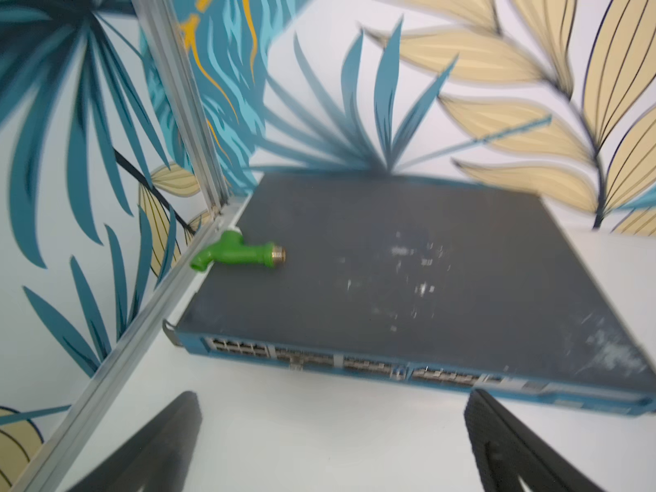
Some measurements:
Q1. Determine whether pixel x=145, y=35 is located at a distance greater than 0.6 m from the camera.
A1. nope

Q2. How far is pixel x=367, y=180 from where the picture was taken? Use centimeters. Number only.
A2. 44.8

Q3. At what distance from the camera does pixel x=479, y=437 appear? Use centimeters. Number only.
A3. 8.6

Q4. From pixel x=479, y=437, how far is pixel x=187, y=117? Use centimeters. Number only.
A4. 49.1

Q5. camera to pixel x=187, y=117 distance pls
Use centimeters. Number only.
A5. 42.4

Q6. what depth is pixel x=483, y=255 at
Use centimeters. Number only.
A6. 33.3

